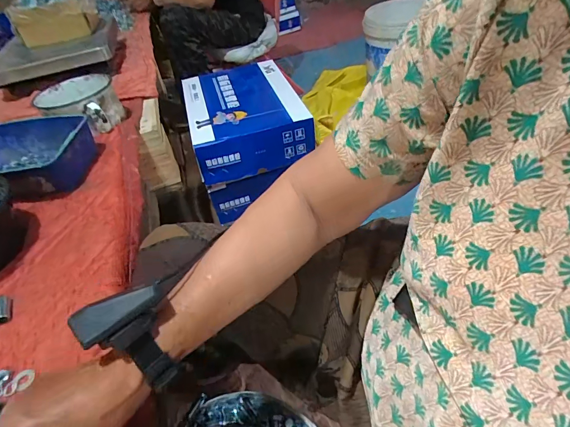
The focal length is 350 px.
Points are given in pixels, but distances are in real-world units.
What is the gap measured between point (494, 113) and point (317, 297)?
0.29 metres

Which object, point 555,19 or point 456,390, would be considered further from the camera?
point 456,390

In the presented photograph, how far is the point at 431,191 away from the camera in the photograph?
261 millimetres

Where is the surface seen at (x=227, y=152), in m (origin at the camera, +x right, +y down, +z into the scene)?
(-0.134, -0.140, 0.813)

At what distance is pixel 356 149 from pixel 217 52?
4.622ft

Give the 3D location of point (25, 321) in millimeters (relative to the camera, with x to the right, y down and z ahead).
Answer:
(-298, 123, 403)

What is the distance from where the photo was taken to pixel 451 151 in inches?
9.41

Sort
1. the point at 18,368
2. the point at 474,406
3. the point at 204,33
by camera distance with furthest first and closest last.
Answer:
the point at 204,33, the point at 18,368, the point at 474,406

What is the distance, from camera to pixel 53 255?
457 millimetres

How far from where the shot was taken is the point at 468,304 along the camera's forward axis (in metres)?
0.25

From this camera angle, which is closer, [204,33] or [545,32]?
[545,32]

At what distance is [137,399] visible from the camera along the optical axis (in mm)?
286

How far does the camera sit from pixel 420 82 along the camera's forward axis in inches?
9.65

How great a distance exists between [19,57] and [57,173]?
48.6 cm

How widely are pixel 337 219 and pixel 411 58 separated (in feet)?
0.55

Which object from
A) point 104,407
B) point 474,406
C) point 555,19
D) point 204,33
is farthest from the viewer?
point 204,33

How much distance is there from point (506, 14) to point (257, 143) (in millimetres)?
653

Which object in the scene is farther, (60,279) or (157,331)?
(60,279)

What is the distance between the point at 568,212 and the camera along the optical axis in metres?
0.20

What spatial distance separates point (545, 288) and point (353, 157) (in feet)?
0.53

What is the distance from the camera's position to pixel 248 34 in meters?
1.52

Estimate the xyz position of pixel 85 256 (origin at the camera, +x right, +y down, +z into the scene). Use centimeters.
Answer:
(-25.5, 5.5, 44.9)

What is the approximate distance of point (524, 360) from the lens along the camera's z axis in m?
0.22
